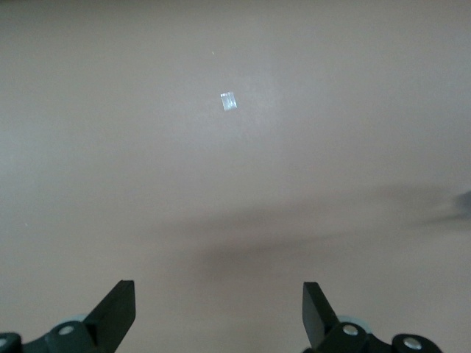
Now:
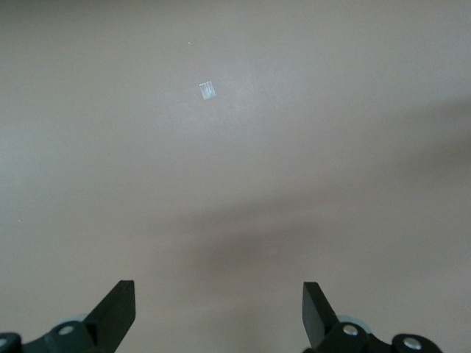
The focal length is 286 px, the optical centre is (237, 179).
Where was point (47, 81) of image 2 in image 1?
[65, 83]
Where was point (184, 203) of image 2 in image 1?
[197, 215]
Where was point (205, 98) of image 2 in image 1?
[226, 109]
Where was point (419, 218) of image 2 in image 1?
[439, 243]
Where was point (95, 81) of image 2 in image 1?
[114, 86]
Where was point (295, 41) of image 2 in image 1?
[320, 56]
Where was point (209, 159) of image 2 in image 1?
[226, 171]
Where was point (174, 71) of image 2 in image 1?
[196, 80]
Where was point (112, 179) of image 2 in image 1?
[124, 186]
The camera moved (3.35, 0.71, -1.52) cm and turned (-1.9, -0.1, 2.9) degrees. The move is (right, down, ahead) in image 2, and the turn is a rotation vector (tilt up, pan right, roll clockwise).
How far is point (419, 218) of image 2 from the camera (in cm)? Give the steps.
In image 1: (439, 243)
Lens distortion: small
Corrected for the turn = (439, 243) rotated by (1.9, 0.1, -2.9) degrees = (441, 223)
Parallax in x = 441 - 419 = 22 px
Pixels from centre = 441 - 237 = 204 px
Depth = (focal length * move right - pixels from centre * move ahead) / parallax = (286 * 3.35 - 204 * (-1.52)) / 22 = (958.1 - (-310.08)) / 22 = 1268.18 / 22 = 57.6 cm
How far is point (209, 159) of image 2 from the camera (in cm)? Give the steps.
In image 1: (226, 171)
Lens distortion: small
Corrected for the turn = (226, 171) rotated by (1.9, 0.1, -2.9) degrees = (226, 162)
Parallax in x = 226 - 209 = 17 px
Pixels from centre = 226 - 237 = -11 px
Depth = (focal length * move right - pixels from centre * move ahead) / parallax = (286 * 3.35 - (-11) * (-1.52)) / 17 = (958.1 - 16.72) / 17 = 941.38 / 17 = 55.4 cm
